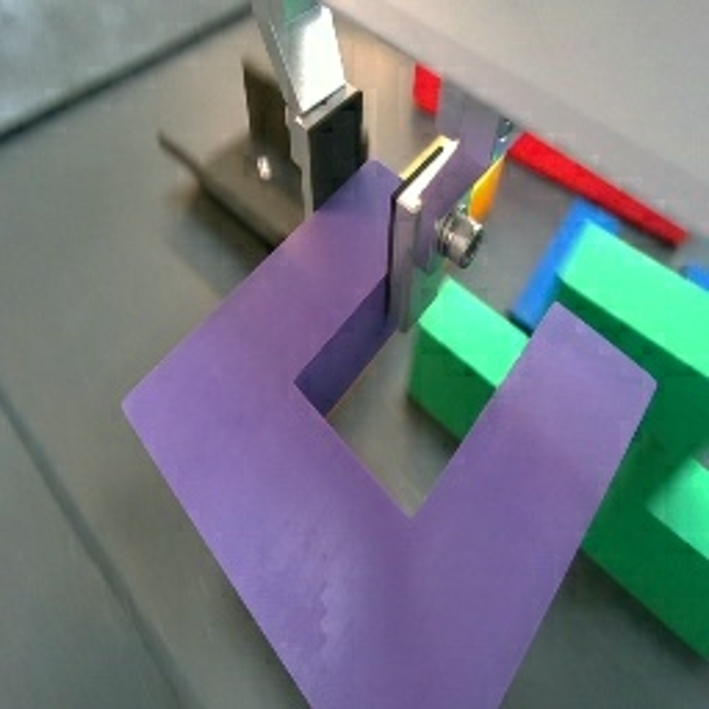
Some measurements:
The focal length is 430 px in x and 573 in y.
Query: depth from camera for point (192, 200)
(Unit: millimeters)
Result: ~325 millimeters
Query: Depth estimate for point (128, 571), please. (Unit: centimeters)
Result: ~19.7 centimeters
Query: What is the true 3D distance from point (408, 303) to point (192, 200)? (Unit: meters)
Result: ~0.244 meters
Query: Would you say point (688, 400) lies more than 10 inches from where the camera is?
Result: no
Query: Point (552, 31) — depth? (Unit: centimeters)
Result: ~6.0 centimeters
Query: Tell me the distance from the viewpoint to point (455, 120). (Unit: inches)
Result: ~4.4 inches
